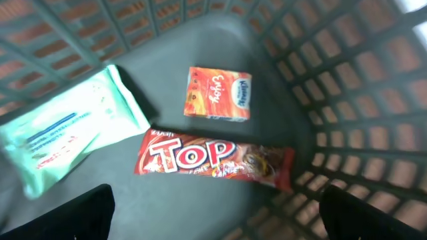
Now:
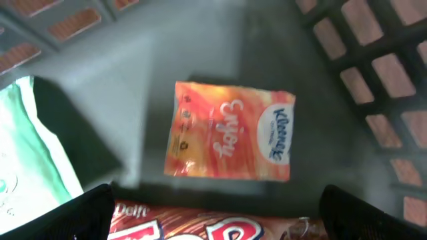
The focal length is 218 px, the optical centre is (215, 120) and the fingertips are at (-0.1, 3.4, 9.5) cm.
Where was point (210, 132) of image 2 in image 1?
[207, 90]
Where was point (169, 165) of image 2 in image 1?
[187, 107]
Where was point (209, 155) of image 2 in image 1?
[207, 102]
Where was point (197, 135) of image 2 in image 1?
[201, 91]
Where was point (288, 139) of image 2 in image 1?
[248, 95]
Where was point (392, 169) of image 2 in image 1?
[309, 118]
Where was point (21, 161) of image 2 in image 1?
[115, 100]
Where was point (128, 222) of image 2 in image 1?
[164, 138]
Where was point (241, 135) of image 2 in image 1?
[222, 91]
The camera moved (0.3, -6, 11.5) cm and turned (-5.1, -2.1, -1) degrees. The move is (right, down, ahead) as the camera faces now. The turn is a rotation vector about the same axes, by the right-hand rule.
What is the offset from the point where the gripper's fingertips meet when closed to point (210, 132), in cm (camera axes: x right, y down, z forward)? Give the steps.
Match in image 1: (207, 90)
Lens distortion: small
Without the rotation = (207, 90) rotated by (5.1, 2.1, 1) degrees = (216, 70)
Parallax in y = 70 - 132 = -62 px
Pixels from centre = 70 - 120 = -50 px
Depth = (focal length * move down - pixels from centre * move ahead) / parallax = (218 * (-6) - (-50) * 11.5) / (-62) = (-1308 - (-575)) / (-62) = -733 / (-62) = 11.8 cm
Right of the camera = (x - centre x) * depth / focal length = (210 - 215) * 11.8 / 218 = -0.3 cm
Down from the camera = (y - centre y) * depth / focal length = (132 - 120) * 11.8 / 218 = 0.6 cm
Offset = (right, down, depth) - fingertips = (-0.3, 0.6, 11.8) - (-0.1, 3.4, 9.5) = (-0.2, -2.8, 2.3) cm
Would the fingertips close on that exact spot? no
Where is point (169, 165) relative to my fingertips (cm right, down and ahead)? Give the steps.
Match in image 1: (187, 107)
Lens distortion: small
Without the rotation = (187, 107) rotated by (5.1, 2.1, 1) degrees = (195, 87)
Parallax in y = 87 - 165 = -78 px
Pixels from centre = 87 - 120 = -33 px
Depth = (focal length * move down - pixels from centre * move ahead) / parallax = (218 * (-6) - (-33) * 11.5) / (-78) = (-1308 - (-379.5)) / (-78) = -928.5 / (-78) = 11.9 cm
Right of the camera = (x - centre x) * depth / focal length = (169 - 215) * 11.9 / 218 = -2.5 cm
Down from the camera = (y - centre y) * depth / focal length = (165 - 120) * 11.9 / 218 = 2.5 cm
Offset = (right, down, depth) - fingertips = (-2.5, 2.5, 11.9) - (-0.1, 3.4, 9.5) = (-2.4, -0.9, 2.4) cm
Would the fingertips close on that exact spot? no
